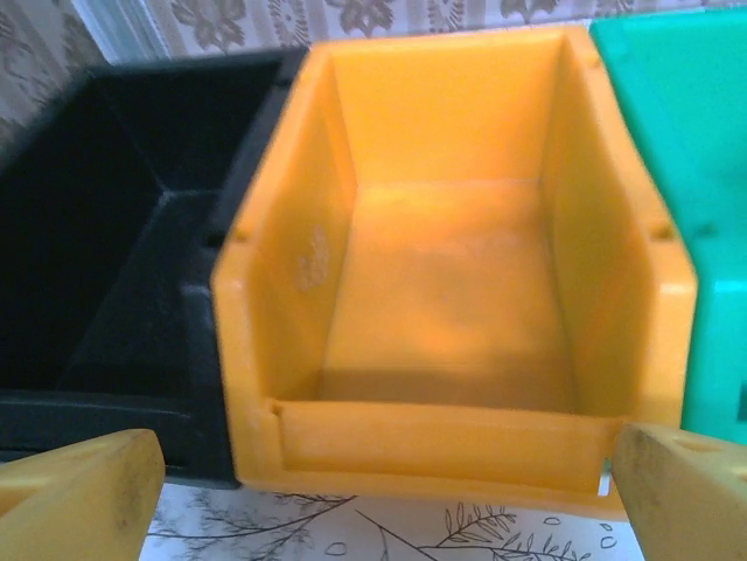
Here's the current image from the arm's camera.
To bring the black bin seen at 123,187 to the orange bin seen at 455,279, should the robot move it toward the left or the right side of the image?
Right
What's the vertical direction in the image for the gripper to retreat from the black bin seen at 123,187?
Down
To land on the orange bin seen at 455,279, should the black bin seen at 123,187 move up or down on screen?
Down
